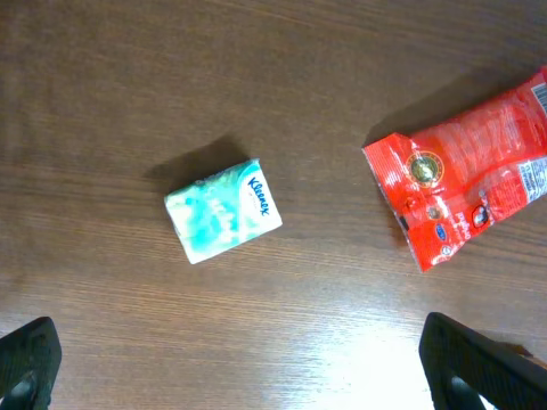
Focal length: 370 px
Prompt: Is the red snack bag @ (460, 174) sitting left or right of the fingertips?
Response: Right

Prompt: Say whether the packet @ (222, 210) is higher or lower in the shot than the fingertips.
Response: Higher

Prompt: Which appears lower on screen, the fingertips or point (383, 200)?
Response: The fingertips

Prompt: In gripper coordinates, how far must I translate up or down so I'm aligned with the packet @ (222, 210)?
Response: 0.047 metres down

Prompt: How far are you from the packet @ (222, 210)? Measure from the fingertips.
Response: Around 0.173 metres

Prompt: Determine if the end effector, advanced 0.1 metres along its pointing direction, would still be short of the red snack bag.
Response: Yes

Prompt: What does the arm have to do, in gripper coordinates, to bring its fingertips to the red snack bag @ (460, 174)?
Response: 0.173 metres right, 0.034 metres down, 0.202 metres forward

